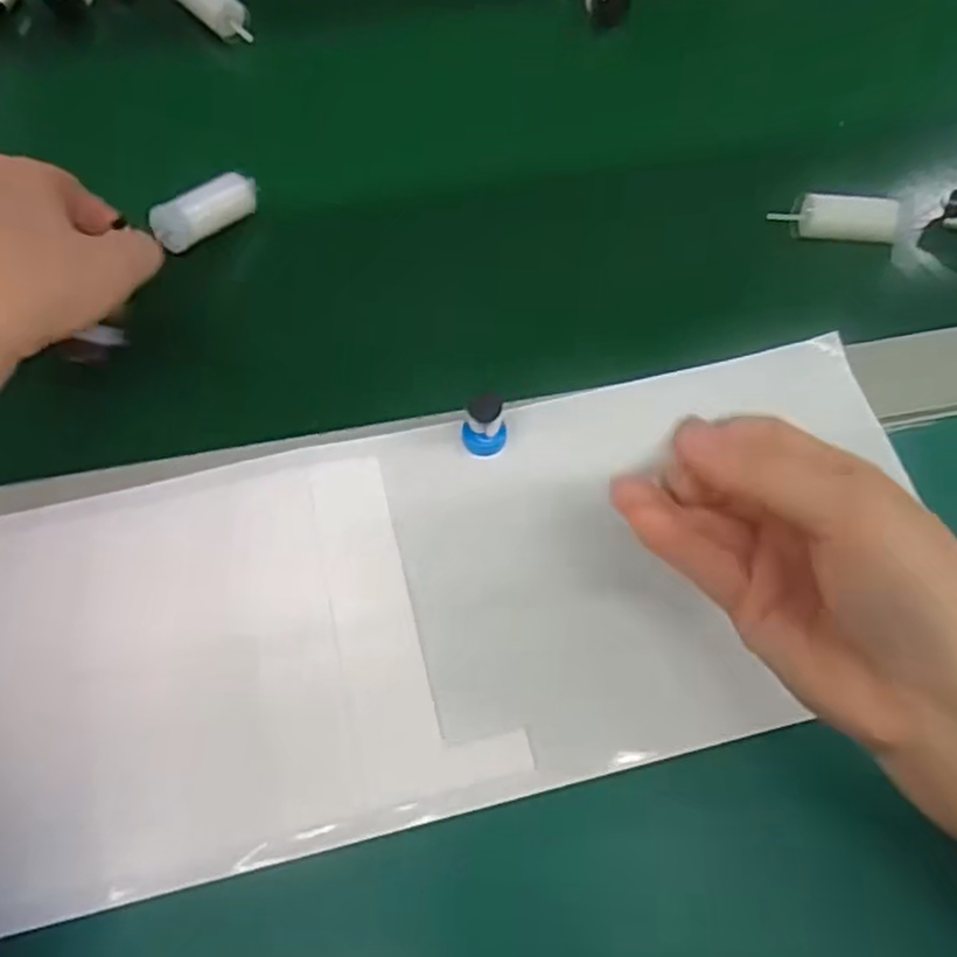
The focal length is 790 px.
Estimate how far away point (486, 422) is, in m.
0.318
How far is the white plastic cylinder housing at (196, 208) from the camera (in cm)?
37.2
